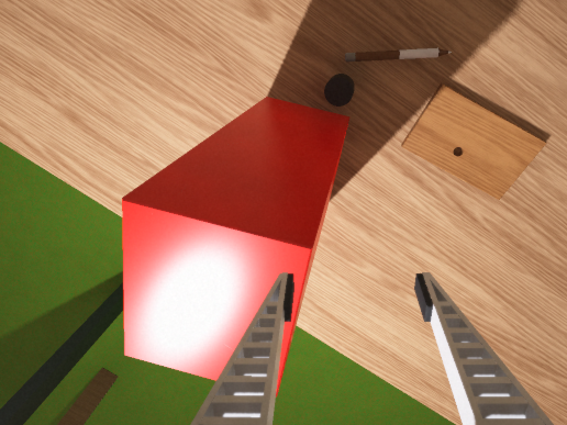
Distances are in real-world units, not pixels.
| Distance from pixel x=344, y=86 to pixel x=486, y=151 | 14.4 centimetres |
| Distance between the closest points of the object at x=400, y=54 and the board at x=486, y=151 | 2.3 centimetres |
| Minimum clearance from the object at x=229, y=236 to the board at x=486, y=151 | 5.4 centimetres |
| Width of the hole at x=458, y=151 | 0.9 centimetres |
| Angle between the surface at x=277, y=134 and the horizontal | 90 deg |
